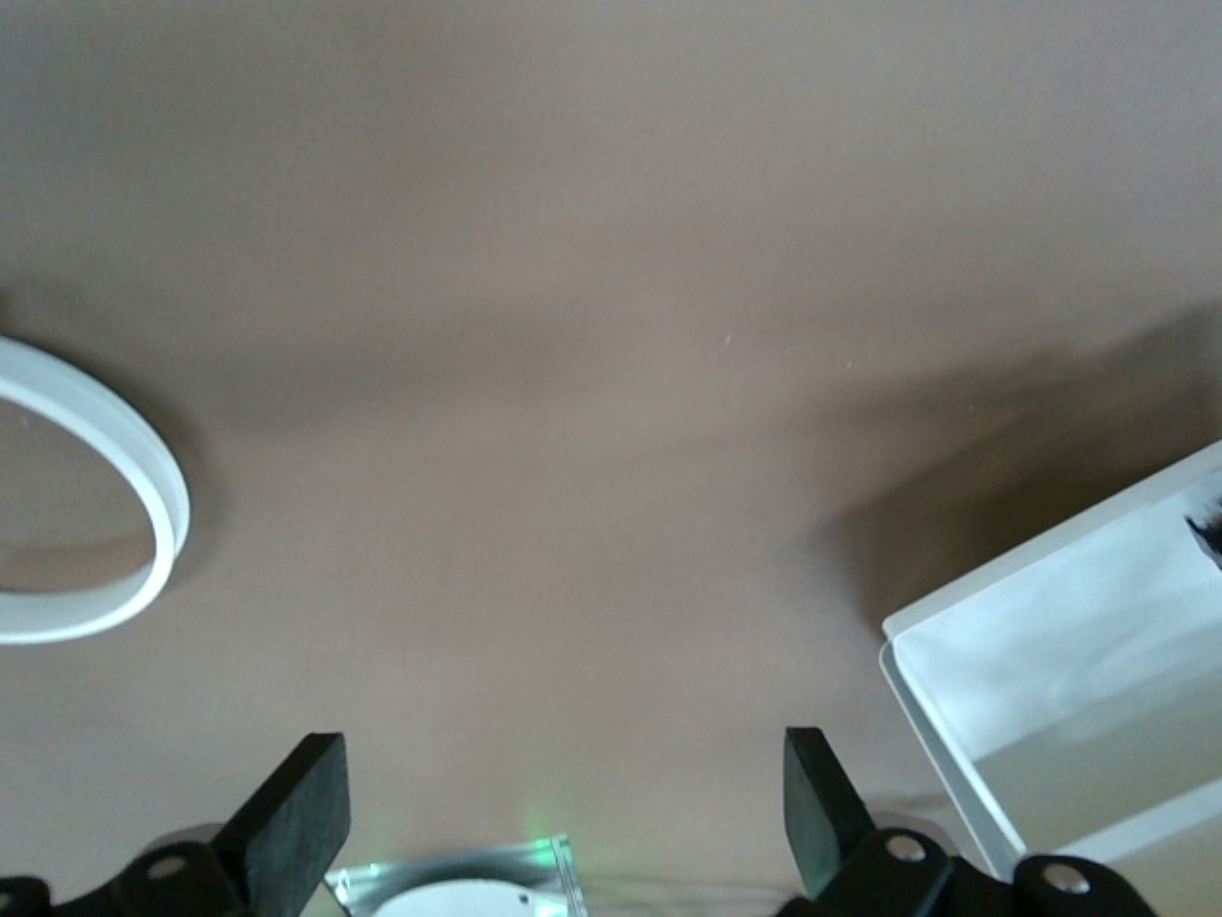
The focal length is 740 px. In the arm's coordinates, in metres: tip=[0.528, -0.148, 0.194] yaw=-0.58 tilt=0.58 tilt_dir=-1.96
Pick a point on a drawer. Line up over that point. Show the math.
Drawer: at (1070, 671)
Spot straight below the gripper: (532, 324)
Gap right in the image ≈ 0.292 m
Gap up in the image ≈ -0.212 m
Image right, in the arm's axes = (cos(yaw), sin(yaw)) = (cos(-0.58), sin(-0.58)) = (0.836, -0.548)
Image up, in the arm's axes = (-sin(yaw), cos(yaw)) = (0.548, 0.836)
Move = gap right * image right + gap up * image up = 0.292 * (0.836, -0.548) + (-0.212) * (0.548, 0.836) = (0.128, -0.337) m
Target = tip + move = (0.528, -0.148) + (0.128, -0.337) = (0.656, -0.485) m
Length of the move = sqrt(0.128^2 + (-0.337)^2) = 0.360 m
Already lined up (within 0.02 m)? 0.360 >= 0.02, so no
